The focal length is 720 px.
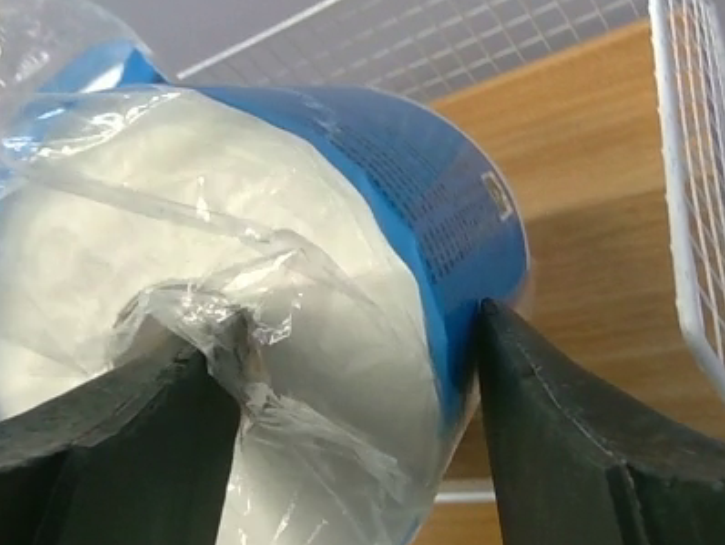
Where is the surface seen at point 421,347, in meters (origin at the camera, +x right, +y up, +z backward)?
(0.010, -0.013, -0.125)

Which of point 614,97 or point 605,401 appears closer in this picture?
point 605,401

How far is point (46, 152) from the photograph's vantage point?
14.1 centimetres

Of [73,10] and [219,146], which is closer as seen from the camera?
[219,146]

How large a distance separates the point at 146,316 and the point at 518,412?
0.230 ft

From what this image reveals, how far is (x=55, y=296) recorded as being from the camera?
14.2cm

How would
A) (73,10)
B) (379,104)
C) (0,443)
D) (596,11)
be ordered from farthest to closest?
(596,11)
(73,10)
(379,104)
(0,443)

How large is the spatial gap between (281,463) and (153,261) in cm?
4.4

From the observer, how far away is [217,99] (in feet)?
0.432

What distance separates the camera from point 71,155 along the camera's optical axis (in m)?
0.139

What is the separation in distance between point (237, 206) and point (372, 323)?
3.2 cm

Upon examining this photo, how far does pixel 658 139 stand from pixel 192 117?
0.176 meters

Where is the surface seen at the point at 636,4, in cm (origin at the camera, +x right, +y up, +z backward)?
(11.7, 11.5, -29.6)

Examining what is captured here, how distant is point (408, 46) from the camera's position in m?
0.351

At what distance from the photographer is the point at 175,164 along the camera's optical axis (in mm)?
133

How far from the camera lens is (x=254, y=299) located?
128mm

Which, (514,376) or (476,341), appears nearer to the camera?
(514,376)

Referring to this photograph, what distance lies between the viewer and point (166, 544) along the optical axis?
3.97 inches

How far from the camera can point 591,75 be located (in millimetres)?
280

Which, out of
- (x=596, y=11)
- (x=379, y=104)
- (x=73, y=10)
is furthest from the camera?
(x=596, y=11)

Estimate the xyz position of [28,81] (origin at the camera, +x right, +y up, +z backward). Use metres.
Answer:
(-0.117, 0.067, -0.250)
